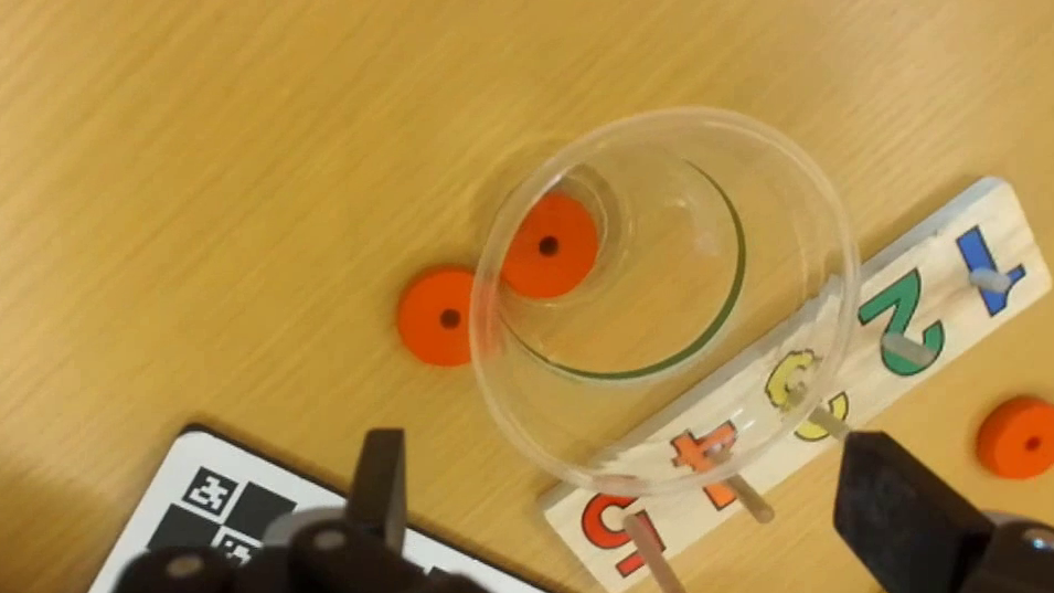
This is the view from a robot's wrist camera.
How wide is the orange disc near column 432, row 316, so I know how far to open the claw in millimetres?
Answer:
25
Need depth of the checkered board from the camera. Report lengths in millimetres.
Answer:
295
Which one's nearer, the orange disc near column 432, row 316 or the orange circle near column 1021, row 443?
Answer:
orange disc
